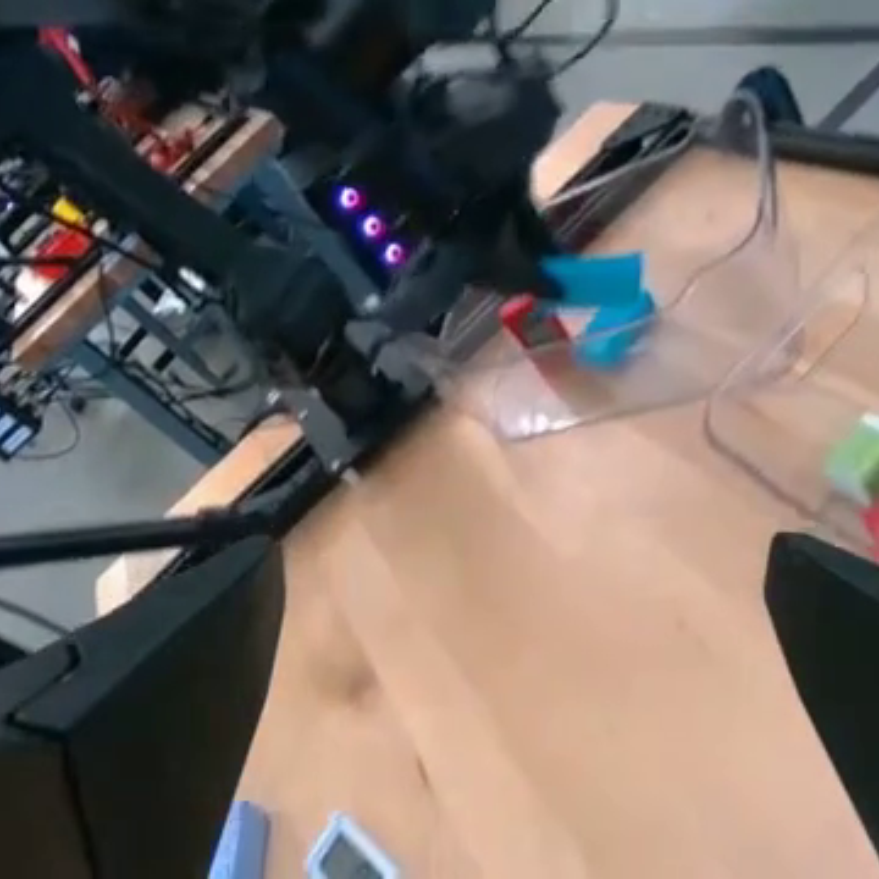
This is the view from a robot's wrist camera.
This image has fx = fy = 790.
Would it be wrong to say the gripper is to the left of the green block located at column 868, row 467 in the wrist camera image? -> no
To slide the green block located at column 868, row 467 toward the centre of the photo, which side of it should I push, left or right? -> right
